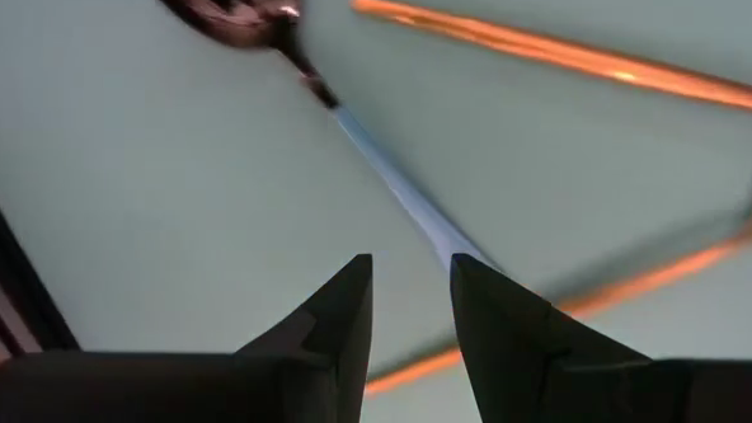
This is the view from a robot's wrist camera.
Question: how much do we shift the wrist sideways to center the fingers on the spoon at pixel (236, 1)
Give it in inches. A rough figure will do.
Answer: It comes to 2 in to the left.

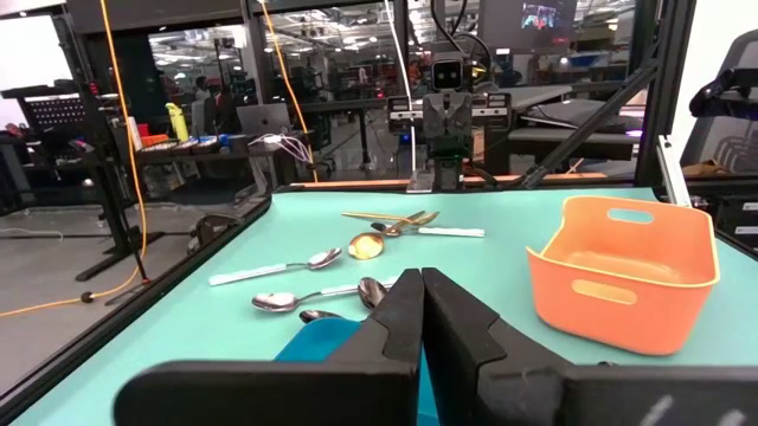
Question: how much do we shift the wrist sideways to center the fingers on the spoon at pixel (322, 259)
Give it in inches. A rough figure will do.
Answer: It comes to 4 in to the left.

